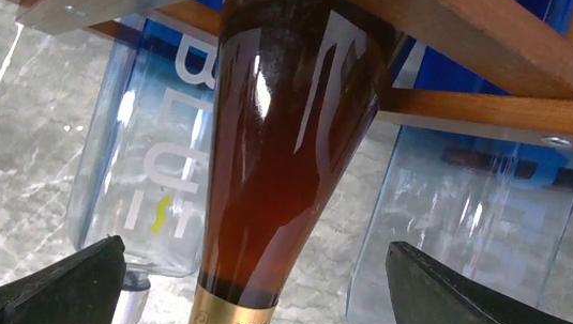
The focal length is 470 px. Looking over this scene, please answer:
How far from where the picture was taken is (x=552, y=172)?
185mm

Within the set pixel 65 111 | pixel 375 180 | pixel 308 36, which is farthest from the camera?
pixel 65 111

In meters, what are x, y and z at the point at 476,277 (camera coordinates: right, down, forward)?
(0.074, 0.045, 0.181)

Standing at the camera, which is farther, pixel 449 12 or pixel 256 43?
pixel 256 43

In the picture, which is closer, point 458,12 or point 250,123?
point 458,12

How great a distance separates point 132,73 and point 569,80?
16.7 cm

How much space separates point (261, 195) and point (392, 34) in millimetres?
62

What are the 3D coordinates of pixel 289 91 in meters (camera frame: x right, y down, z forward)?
(0.001, -0.020, 0.135)

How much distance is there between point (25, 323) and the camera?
0.283 feet

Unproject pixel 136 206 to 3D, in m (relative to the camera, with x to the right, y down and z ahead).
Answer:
(-0.069, 0.021, 0.210)

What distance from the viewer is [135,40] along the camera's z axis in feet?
0.72

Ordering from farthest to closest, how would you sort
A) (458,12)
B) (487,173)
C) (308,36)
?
1. (487,173)
2. (308,36)
3. (458,12)

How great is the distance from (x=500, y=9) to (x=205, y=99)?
0.493ft

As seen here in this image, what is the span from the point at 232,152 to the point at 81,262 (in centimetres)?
5.3

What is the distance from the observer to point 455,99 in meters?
0.14

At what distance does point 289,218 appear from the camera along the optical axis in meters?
0.15

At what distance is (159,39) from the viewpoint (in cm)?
20.8

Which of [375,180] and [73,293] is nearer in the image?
[73,293]

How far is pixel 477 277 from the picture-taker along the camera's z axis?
182 mm

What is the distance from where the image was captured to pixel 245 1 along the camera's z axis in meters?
0.14

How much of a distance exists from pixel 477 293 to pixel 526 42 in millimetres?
53

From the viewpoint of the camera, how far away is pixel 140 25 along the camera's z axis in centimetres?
21.8
